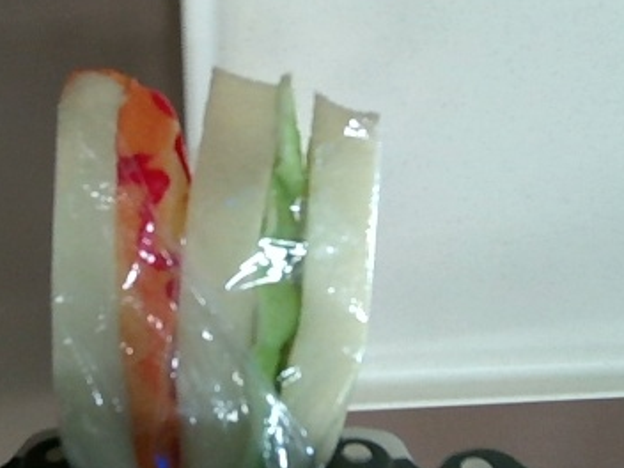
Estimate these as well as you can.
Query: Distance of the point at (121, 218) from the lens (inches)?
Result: 4.0 in.
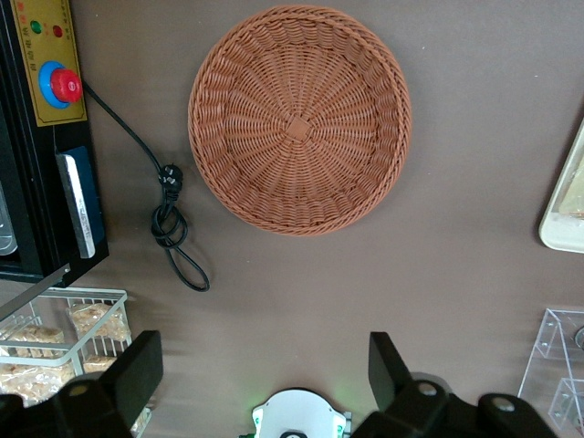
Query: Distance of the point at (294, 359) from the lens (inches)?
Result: 26.4 in.
